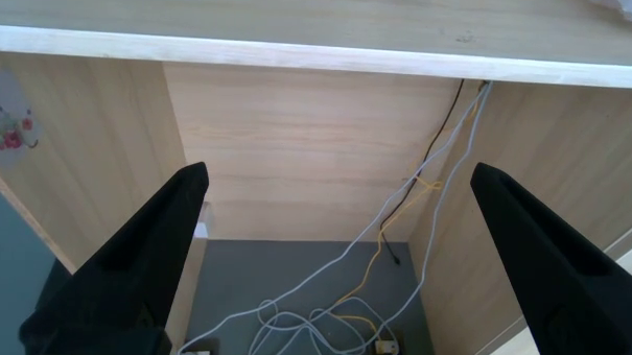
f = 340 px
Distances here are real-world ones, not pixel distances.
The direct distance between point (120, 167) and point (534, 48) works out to 22.0 in.
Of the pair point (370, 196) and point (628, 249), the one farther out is point (370, 196).
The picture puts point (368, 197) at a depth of 42.7 in.
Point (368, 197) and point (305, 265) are 12.3 in apart.
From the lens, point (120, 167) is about 21.9 in away.
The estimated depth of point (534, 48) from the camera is 10.3 in.
